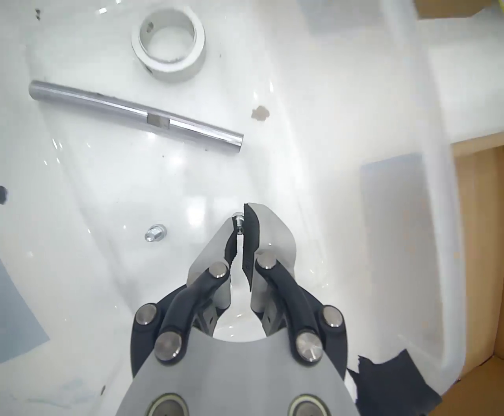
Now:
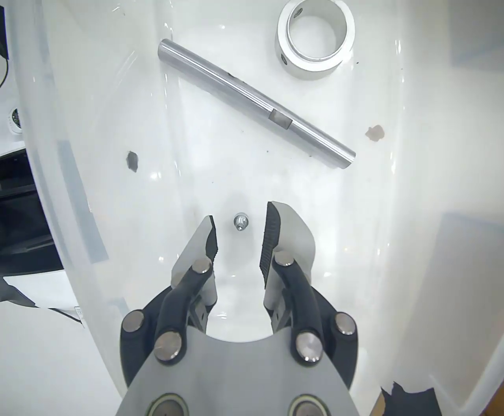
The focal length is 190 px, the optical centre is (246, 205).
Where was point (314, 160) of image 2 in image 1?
[211, 152]
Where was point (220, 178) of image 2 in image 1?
[122, 195]
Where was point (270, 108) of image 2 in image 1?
[149, 115]
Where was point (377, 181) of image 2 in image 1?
[278, 156]
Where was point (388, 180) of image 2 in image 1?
[288, 152]
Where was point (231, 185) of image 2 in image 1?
[136, 200]
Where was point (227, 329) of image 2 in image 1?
hidden
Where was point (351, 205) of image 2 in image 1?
[264, 185]
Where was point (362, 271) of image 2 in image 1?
[299, 248]
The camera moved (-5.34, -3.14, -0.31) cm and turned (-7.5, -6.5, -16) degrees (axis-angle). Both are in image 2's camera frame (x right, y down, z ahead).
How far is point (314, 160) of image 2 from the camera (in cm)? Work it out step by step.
Match in image 1: (211, 152)
Lens distortion: small
Without the rotation = (211, 152) rotated by (7.5, 6.5, 16) degrees = (252, 120)
Shift in x = 252 − 314 = -62 px
Pixels from centre = 252 − 246 = 6 px
Depth = (focal length × move right − pixels from centre × move ahead) / shift = (190 × (-5.34) − 6 × (-0.31)) / (-62) = (-1014.6 − (-1.86)) / (-62) = -1012.74 / (-62) = 16.3 cm
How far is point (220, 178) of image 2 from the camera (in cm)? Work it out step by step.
Match in image 1: (122, 195)
Lens distortion: small
Without the rotation = (122, 195) rotated by (7.5, 6.5, 16) degrees = (158, 142)
Shift in x = 158 − 220 = -62 px
Pixels from centre = 158 − 246 = -88 px
Depth = (focal length × move right − pixels from centre × move ahead) / shift = (190 × (-5.34) − (-88) × (-0.31)) / (-62) = (-1014.6 − 27.28) / (-62) = -1041.88 / (-62) = 16.8 cm
